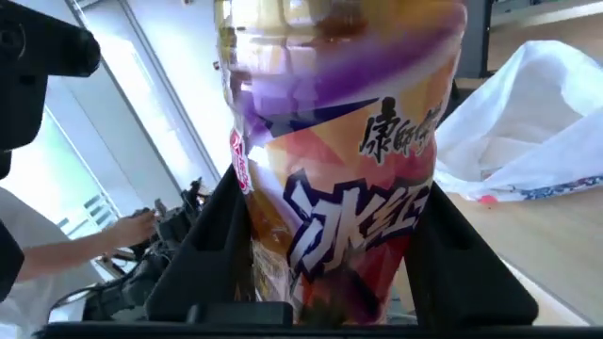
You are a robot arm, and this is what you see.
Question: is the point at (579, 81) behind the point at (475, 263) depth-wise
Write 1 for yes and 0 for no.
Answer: 1

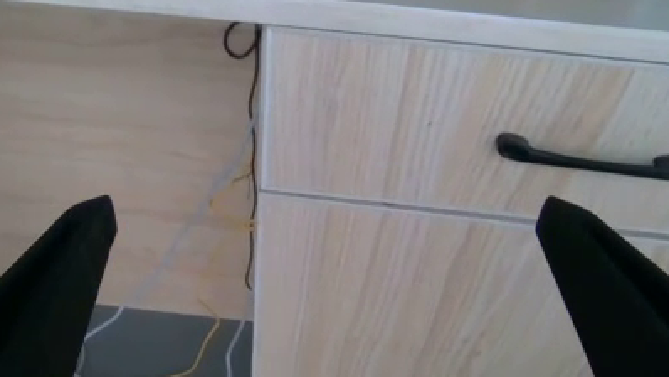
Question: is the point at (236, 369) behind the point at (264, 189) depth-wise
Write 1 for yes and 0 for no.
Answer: 1

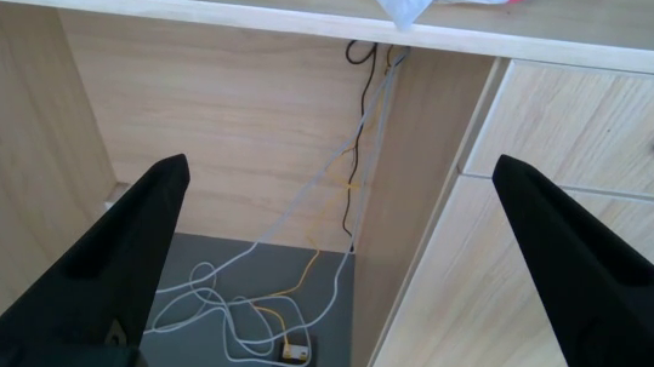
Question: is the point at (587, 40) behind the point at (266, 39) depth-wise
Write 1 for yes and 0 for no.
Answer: 0

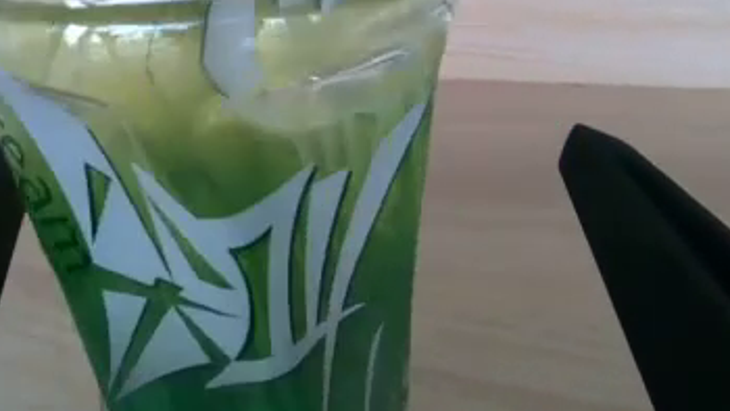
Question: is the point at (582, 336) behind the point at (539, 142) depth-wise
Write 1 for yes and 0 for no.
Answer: 0

